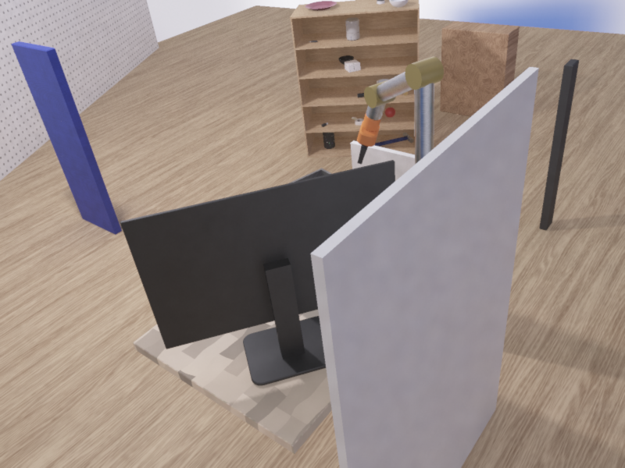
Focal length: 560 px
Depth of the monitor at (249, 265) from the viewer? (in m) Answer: The monitor at (249, 265) sits about 1.19 meters away.
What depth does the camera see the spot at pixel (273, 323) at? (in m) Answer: 1.45 meters, roughly.
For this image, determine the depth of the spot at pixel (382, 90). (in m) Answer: Approximately 1.50 meters.
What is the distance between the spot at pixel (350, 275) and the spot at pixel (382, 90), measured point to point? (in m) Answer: Looks like 0.83 meters.
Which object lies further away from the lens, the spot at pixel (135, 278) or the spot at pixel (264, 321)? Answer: Farther: the spot at pixel (135, 278)
